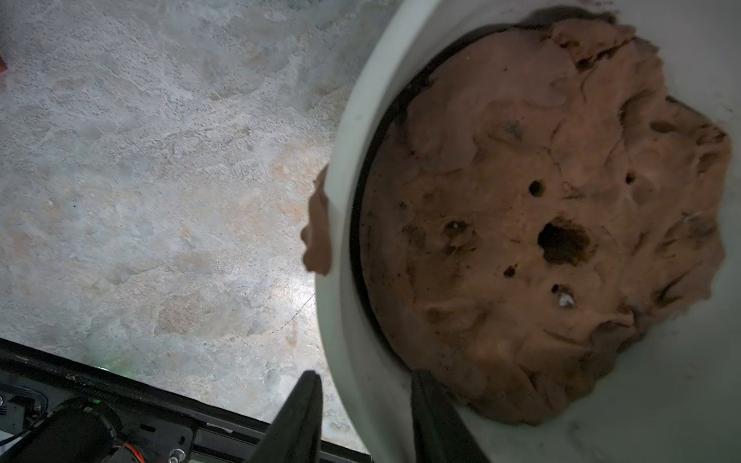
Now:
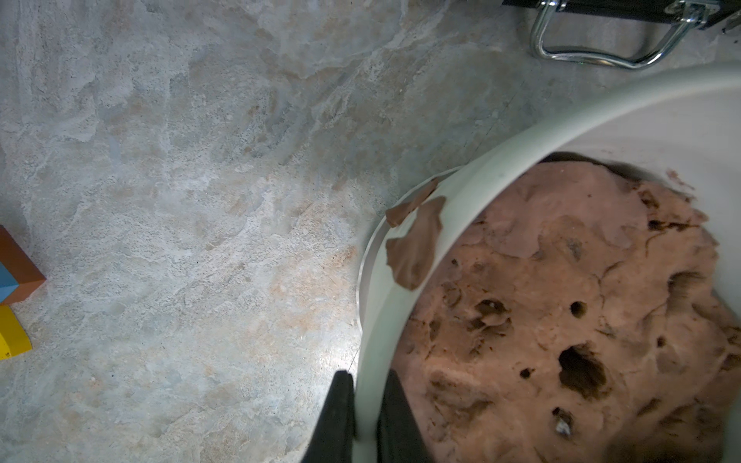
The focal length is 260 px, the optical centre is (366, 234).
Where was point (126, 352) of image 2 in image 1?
[94, 185]
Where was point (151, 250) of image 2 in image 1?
[145, 78]
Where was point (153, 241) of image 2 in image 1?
[149, 67]
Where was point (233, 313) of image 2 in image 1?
[225, 179]
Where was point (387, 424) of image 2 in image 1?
on the gripper
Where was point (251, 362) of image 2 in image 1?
[233, 237]
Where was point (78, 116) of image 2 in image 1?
out of view
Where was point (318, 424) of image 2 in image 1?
on the gripper
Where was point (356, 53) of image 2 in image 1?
out of view
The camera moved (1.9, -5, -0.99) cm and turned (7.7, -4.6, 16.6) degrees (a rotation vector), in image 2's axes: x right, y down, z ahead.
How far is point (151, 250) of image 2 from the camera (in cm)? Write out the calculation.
Match in image 1: (145, 78)
Lens distortion: small, but non-square pixels can throw off triangulation
Estimated depth ≈ 24.5 cm
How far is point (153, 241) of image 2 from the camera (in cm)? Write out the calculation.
Match in image 1: (149, 67)
Lens distortion: small, but non-square pixels can throw off triangulation
Estimated depth ≈ 24.4 cm
